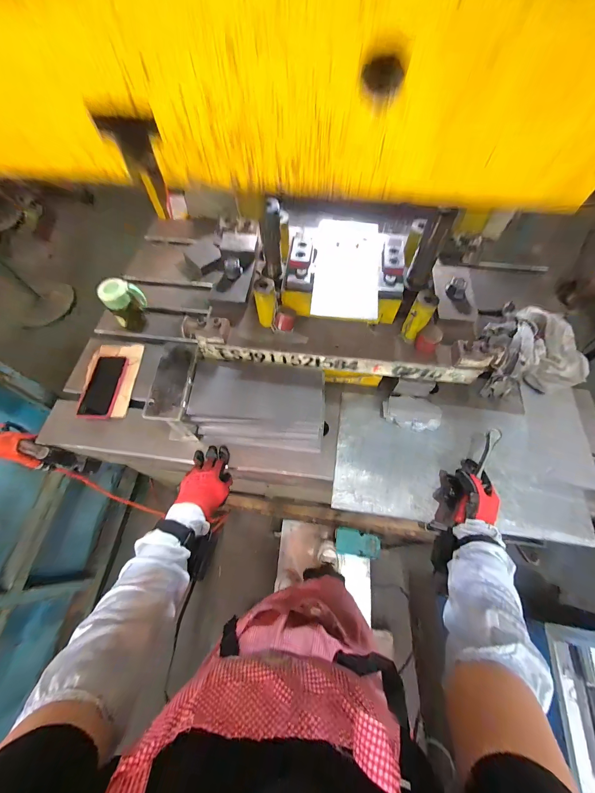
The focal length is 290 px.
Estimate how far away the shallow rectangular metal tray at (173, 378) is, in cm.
57.0
